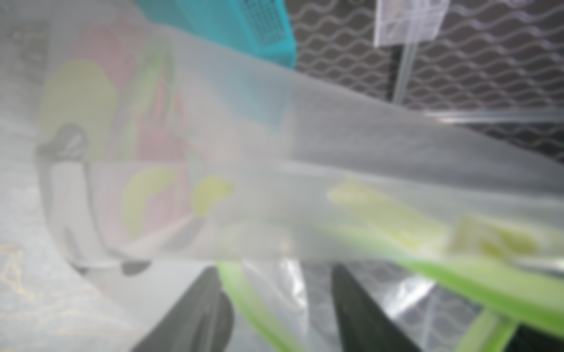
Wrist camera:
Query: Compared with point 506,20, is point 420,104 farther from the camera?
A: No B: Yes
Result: B
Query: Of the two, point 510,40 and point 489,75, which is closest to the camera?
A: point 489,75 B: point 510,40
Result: B
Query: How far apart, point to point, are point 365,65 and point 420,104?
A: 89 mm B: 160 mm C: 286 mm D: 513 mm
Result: C
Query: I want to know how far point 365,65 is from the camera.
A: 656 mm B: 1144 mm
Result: A
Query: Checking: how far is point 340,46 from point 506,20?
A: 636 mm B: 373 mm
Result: B
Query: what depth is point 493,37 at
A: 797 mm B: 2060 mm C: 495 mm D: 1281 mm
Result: C
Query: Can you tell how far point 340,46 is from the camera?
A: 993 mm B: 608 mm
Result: B
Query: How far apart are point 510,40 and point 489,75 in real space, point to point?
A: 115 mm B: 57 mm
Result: A
